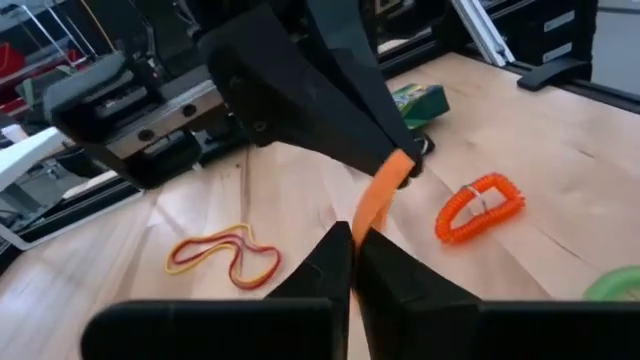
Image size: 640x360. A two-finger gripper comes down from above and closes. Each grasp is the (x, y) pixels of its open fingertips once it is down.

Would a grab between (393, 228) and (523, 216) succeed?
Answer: No

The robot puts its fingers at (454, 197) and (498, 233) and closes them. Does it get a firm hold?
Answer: Yes

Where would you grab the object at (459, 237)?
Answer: [[418, 218], [551, 201]]

